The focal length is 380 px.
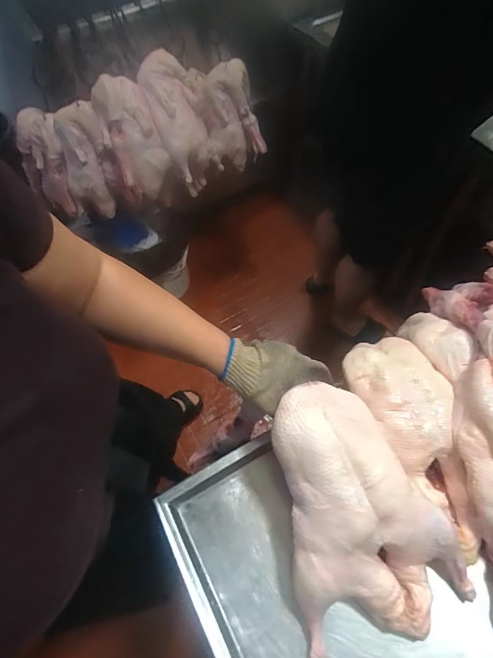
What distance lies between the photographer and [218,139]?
4.385 ft

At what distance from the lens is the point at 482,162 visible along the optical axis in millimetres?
870

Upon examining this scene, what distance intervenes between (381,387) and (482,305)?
240 millimetres

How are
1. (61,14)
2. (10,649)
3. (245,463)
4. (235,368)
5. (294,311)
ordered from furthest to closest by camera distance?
(294,311), (61,14), (245,463), (235,368), (10,649)

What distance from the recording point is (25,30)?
1100 mm

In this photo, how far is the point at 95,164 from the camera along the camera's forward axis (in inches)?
43.56

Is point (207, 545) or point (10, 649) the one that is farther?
point (207, 545)

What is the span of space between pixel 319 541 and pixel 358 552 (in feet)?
0.158

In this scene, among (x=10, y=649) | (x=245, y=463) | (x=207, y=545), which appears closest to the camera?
(x=10, y=649)

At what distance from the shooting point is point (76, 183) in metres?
1.160

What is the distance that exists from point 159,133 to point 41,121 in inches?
12.81

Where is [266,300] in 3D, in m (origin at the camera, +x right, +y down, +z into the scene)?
(0.093, -0.134, 1.810)

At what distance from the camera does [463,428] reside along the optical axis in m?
0.494

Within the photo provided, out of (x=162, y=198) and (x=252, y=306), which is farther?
(x=252, y=306)

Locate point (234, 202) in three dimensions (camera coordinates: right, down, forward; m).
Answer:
(-0.057, -0.591, 1.773)

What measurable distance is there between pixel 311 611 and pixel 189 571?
16.2 cm

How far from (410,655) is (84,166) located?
1277 millimetres

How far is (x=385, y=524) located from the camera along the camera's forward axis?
0.433 meters

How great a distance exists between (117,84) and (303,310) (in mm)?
1097

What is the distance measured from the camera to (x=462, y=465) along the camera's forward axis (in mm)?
504

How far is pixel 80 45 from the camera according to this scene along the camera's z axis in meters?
1.075

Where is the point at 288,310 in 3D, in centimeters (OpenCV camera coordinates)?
(19.5, -8.7, 176.5)
